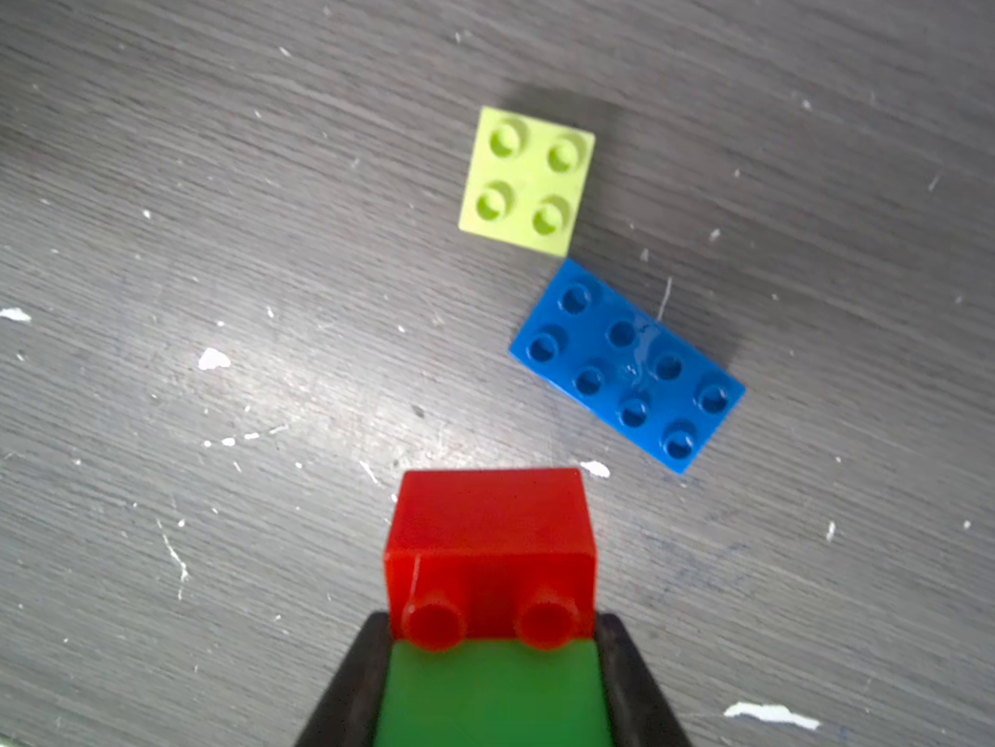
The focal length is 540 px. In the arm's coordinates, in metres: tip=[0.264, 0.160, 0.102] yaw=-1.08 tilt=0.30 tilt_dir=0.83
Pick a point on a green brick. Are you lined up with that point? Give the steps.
Green brick: pixel (489, 714)
Where the gripper would land: (541, 436)
Error right in the picture ≈ -0.001 m
Error up in the picture ≈ 0.007 m, after correcting for the viewing angle (in raw pixels, the point is below the landing spot)
Picture right, in the arm's axes = (cos(yaw), sin(yaw)) = (cos(-1.08), sin(-1.08)) = (0.471, -0.882)
Picture up, in the arm's axes = (-sin(yaw), cos(yaw)) = (0.882, 0.471)
Move = error right × picture right + error up × picture up = -0.001 × (0.471, -0.882) + 0.007 × (0.882, 0.471) = (0.006, 0.004) m
Target = tip + move = (0.264, 0.160) + (0.006, 0.004) = (0.270, 0.164) m
Distance to move = √(0.006² + 0.004²) = 0.007 m
Lined up (within 0.02 m)? 0.007 < 0.02, so yes
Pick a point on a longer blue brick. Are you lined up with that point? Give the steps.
Longer blue brick: pixel (628, 365)
Where the gripper would land: (541, 436)
Error right in the picture ≈ 0.026 m
Error up in the picture ≈ 0.029 m
Picture right, in the arm's axes = (cos(yaw), sin(yaw)) = (cos(-1.08), sin(-1.08)) = (0.471, -0.882)
Picture up, in the arm's axes = (-sin(yaw), cos(yaw)) = (0.882, 0.471)
Move = error right × picture right + error up × picture up = 0.026 × (0.471, -0.882) + 0.029 × (0.882, 0.471) = (0.038, -0.009) m
Target = tip + move = (0.264, 0.160) + (0.038, -0.009) = (0.302, 0.151) m
Distance to move = √(0.038² + (-0.009)²) = 0.039 m
Lined up (within 0.02 m)? 0.039 ≥ 0.02, so no
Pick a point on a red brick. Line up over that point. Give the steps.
Red brick: pixel (489, 538)
Where the gripper would land: (541, 436)
Error right in the picture ≈ -0.002 m
Error up in the picture ≈ 0.025 m, after correcting for the viewing angle (in raw pixels, the point is below the landing spot)
Picture right, in the arm's axes = (cos(yaw), sin(yaw)) = (cos(-1.08), sin(-1.08)) = (0.471, -0.882)
Picture up, in the arm's axes = (-sin(yaw), cos(yaw)) = (0.882, 0.471)
Move = error right × picture right + error up × picture up = -0.002 × (0.471, -0.882) + 0.025 × (0.882, 0.471) = (0.021, 0.014) m
Target = tip + move = (0.264, 0.160) + (0.021, 0.014) = (0.285, 0.174) m
Distance to move = √(0.021² + 0.014²) = 0.025 m
Lined up already (within 0.02 m)? 0.025 ≥ 0.02, so no
